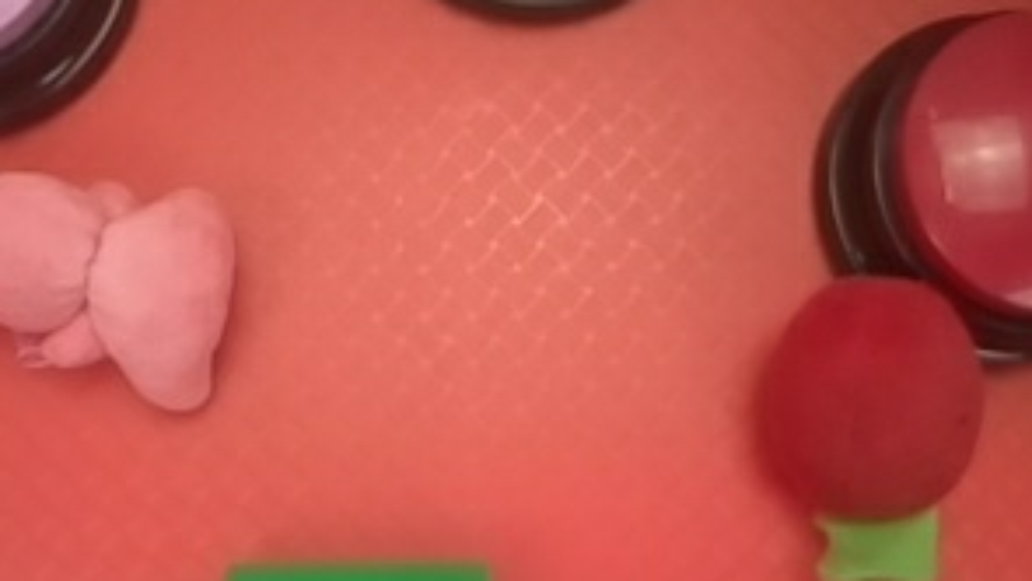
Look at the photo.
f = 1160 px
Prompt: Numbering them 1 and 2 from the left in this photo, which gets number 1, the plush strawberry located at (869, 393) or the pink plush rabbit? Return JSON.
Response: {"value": "the pink plush rabbit"}

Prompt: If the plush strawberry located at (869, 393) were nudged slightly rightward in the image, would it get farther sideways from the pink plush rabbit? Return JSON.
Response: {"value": "yes"}

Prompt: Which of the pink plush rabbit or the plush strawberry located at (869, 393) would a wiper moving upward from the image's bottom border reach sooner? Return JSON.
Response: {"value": "the plush strawberry"}

